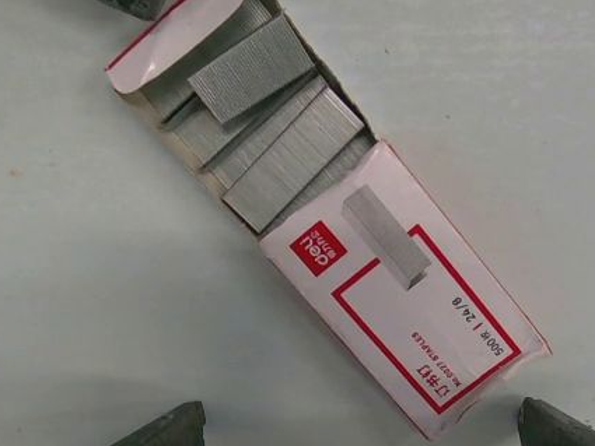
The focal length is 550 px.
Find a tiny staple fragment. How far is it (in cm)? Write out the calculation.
Position in the image: (370, 218)
Opposite edges: (350, 194), (421, 279)
Apparent size = sqrt((421 - 350)**2 + (279 - 194)**2) = 111 px
Physical size ~ 2.6 cm
Depth = focal length * physical size / apparent size = 550 * 2.6 / 111 = 12.9 cm
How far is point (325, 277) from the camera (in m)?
0.13
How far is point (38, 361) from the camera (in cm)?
14.9
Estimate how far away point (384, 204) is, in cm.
12.6
